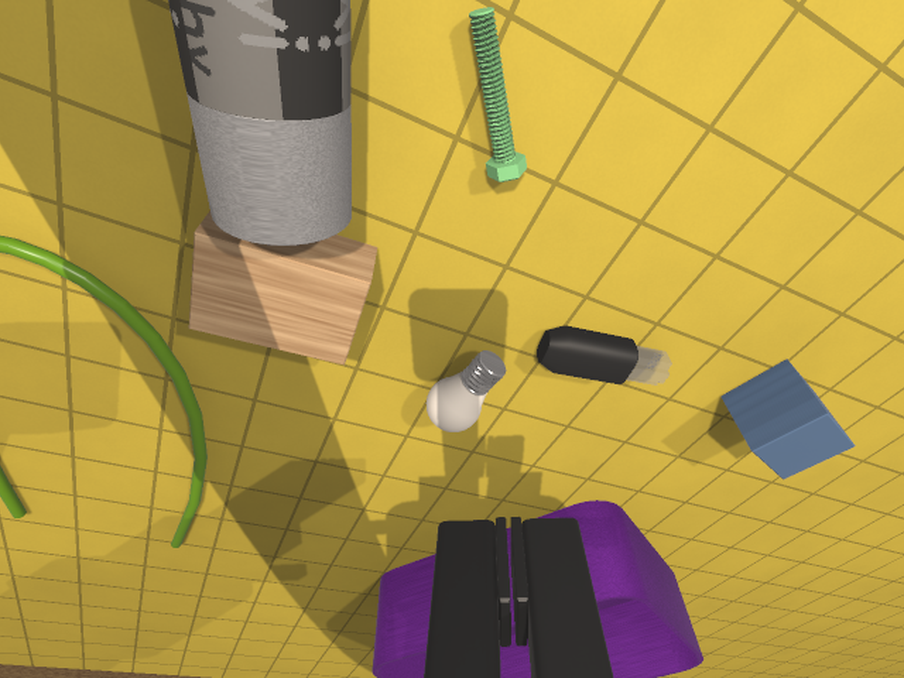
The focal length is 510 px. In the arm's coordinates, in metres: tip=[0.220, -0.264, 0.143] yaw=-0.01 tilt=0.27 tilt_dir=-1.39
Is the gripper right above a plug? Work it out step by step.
Plug: at (601, 356)
Going straight down, the gripper lands at: (485, 321)
Error right in the image ~ 0.039 m
Error up in the image ~ -0.009 m
Image right, in the arm's axes = (cos(yaw), sin(yaw)) = (cos(-0.01), sin(-0.01)) = (1.000, -0.010)
Image up, in the arm's axes = (-sin(yaw), cos(yaw)) = (0.010, 1.000)
Move = error right * image right + error up * image up = 0.039 * (1.000, -0.010) + (-0.009) * (0.010, 1.000) = (0.039, -0.009) m
Goal = tip + move = (0.220, -0.264) + (0.039, -0.009) = (0.259, -0.273) m
Distance to move = sqrt(0.039**2 + (-0.009)**2) = 0.040 m
Lined up (within 0.02 m)? 0.040 >= 0.02, so no
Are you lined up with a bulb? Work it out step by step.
Bulb: at (464, 393)
Going straight down, the gripper lands at: (485, 321)
Error right in the image ~ -0.009 m
Error up in the image ~ -0.019 m
Image right, in the arm's axes = (cos(yaw), sin(yaw)) = (cos(-0.01), sin(-0.01)) = (1.000, -0.010)
Image up, in the arm's axes = (-sin(yaw), cos(yaw)) = (0.010, 1.000)
Move = error right * image right + error up * image up = -0.009 * (1.000, -0.010) + (-0.019) * (0.010, 1.000) = (-0.009, -0.019) m
Goal = tip + move = (0.220, -0.264) + (-0.009, -0.019) = (0.211, -0.283) m
Distance to move = sqrt((-0.009)**2 + (-0.019)**2) = 0.021 m
Lined up (within 0.02 m)? 0.021 >= 0.02, so no
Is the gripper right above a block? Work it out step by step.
Block: at (280, 291)
Going straight down, the gripper lands at: (485, 321)
Error right in the image ~ -0.057 m
Error up in the image ~ 0.030 m
Image right, in the arm's axes = (cos(yaw), sin(yaw)) = (cos(-0.01), sin(-0.01)) = (1.000, -0.010)
Image up, in the arm's axes = (-sin(yaw), cos(yaw)) = (0.010, 1.000)
Move = error right * image right + error up * image up = -0.057 * (1.000, -0.010) + 0.030 * (0.010, 1.000) = (-0.057, 0.031) m
Goal = tip + move = (0.220, -0.264) + (-0.057, 0.031) = (0.163, -0.233) m
Distance to move = sqrt((-0.057)**2 + 0.031**2) = 0.065 m
Lined up (within 0.02 m)? 0.065 >= 0.02, so no
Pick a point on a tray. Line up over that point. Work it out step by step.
Tray: at (613, 577)
Going straight down, the gripper lands at: (485, 321)
Error right in the image ~ 0.053 m
Error up in the image ~ -0.122 m
Image right, in the arm's axes = (cos(yaw), sin(yaw)) = (cos(-0.01), sin(-0.01)) = (1.000, -0.010)
Image up, in the arm's axes = (-sin(yaw), cos(yaw)) = (0.010, 1.000)
Move = error right * image right + error up * image up = 0.053 * (1.000, -0.010) + (-0.122) * (0.010, 1.000) = (0.052, -0.123) m
Goal = tip + move = (0.220, -0.264) + (0.052, -0.123) = (0.272, -0.387) m
Distance to move = sqrt(0.052**2 + (-0.123)**2) = 0.134 m
Lined up to begin with (within 0.02 m)? 0.134 >= 0.02, so no
